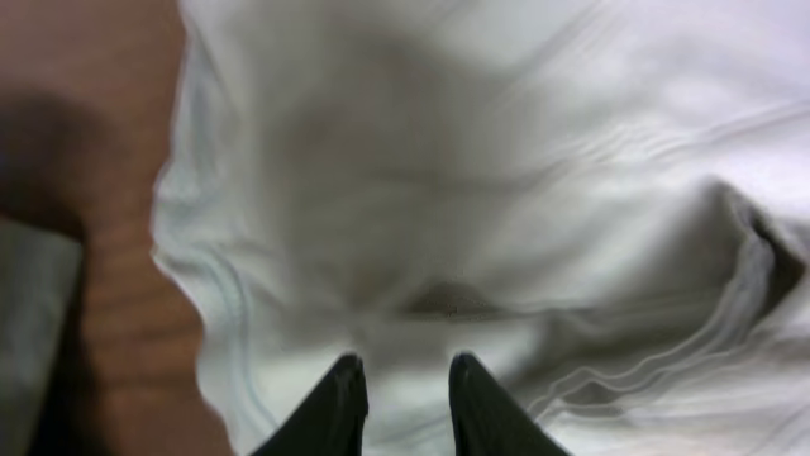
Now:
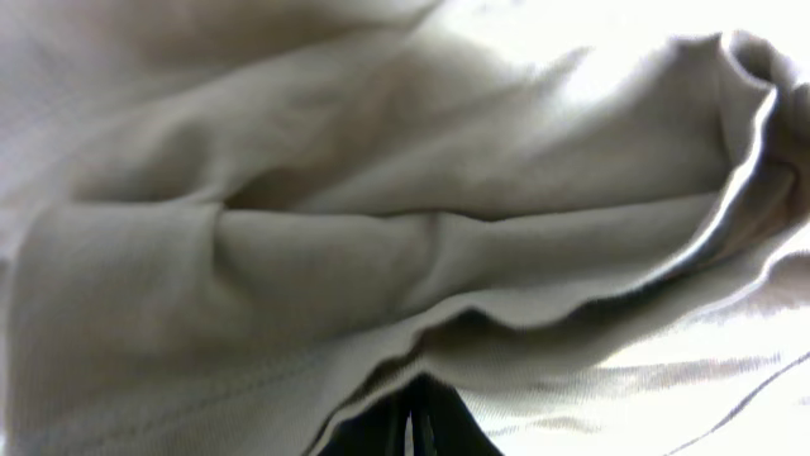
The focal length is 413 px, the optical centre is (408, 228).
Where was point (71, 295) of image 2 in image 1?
[324, 274]
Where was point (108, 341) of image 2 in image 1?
[341, 304]
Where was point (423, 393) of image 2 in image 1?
on the gripper
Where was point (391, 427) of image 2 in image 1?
on the gripper
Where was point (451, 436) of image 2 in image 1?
on the gripper
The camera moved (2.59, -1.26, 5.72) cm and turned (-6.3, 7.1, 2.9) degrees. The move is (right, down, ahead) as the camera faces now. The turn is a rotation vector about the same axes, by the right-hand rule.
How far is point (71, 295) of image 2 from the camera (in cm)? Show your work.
Match in image 1: (324, 274)
Lens distortion: small
With the camera's turn undone = (324, 274) rotated by (6.3, -7.1, -2.9) degrees = (271, 235)
Disparity in x = 271 - 71 = 200 px
Pixels from centre = 271 - 408 = -137 px
Depth = (focal length * move right - pixels from centre * move ahead) / disparity = (413 * 2.59 - (-137) * 5.72) / 200 = (1069.67 - (-783.64)) / 200 = 1853.31 / 200 = 9.3 cm
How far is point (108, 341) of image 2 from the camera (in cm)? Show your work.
Match in image 1: (341, 304)
Lens distortion: small
With the camera's turn undone = (341, 304) rotated by (6.3, -7.1, -2.9) degrees = (291, 264)
Disparity in x = 291 - 108 = 183 px
Pixels from centre = 291 - 408 = -117 px
Depth = (focal length * move right - pixels from centre * move ahead) / disparity = (413 * 2.59 - (-117) * 5.72) / 183 = (1069.67 - (-669.24)) / 183 = 1738.91 / 183 = 9.5 cm
